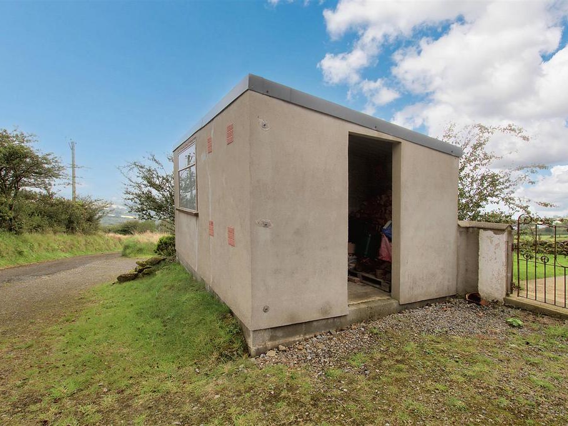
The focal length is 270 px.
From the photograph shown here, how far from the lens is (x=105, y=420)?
7.85 ft

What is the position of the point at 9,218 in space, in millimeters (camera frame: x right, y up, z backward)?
(-11501, -241, -11526)

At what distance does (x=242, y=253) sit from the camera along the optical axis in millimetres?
3354

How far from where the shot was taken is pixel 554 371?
2734 mm

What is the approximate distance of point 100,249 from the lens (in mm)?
15637

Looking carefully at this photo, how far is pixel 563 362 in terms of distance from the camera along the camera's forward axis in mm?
2889

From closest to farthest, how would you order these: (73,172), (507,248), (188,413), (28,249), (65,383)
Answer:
(188,413)
(65,383)
(507,248)
(28,249)
(73,172)

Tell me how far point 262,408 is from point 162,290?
4.09 m

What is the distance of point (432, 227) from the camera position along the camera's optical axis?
4596 mm

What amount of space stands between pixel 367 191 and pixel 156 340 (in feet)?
17.1

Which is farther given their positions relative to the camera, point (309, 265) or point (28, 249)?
point (28, 249)

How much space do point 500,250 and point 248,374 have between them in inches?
174

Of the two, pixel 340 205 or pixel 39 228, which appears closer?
pixel 340 205

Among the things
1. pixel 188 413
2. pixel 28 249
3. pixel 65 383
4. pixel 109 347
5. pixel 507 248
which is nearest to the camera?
pixel 188 413

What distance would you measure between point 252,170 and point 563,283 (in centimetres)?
647

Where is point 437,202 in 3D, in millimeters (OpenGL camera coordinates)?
(2633, 180, -4642)

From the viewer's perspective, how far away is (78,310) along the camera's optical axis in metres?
5.44

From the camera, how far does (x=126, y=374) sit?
3090mm

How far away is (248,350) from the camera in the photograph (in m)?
3.23

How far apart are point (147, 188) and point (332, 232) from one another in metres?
12.2

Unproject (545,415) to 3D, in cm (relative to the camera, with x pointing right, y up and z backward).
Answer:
(208, -161, -215)

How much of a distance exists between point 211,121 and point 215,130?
332 mm

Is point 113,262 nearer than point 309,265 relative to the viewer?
No
